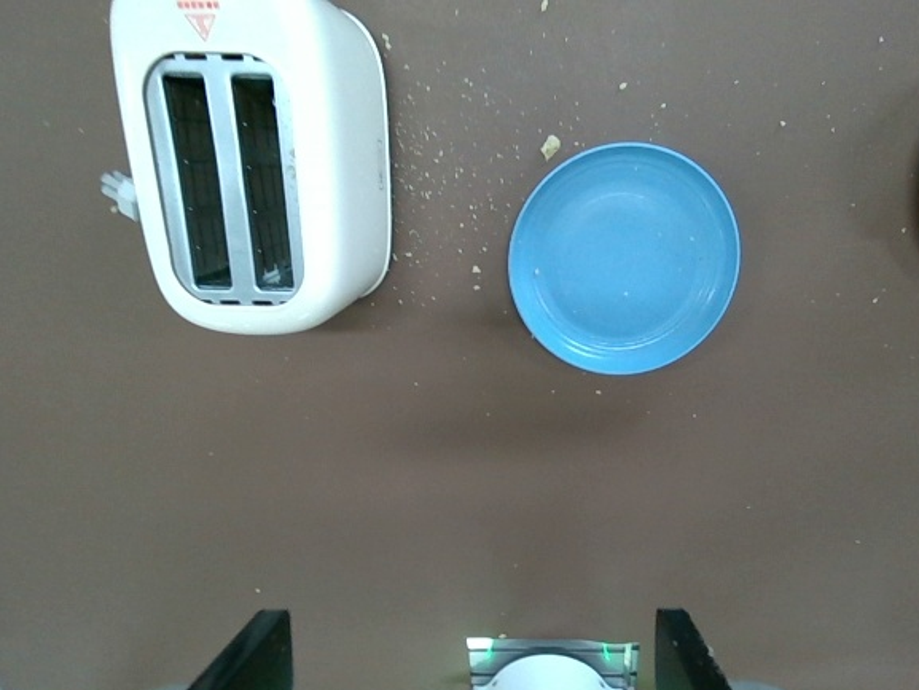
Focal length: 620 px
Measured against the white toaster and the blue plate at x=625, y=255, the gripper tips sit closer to the white toaster.
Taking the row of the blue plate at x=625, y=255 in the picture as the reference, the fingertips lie below it.
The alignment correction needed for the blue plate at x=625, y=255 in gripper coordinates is 10.7 cm right and 14.6 cm up.
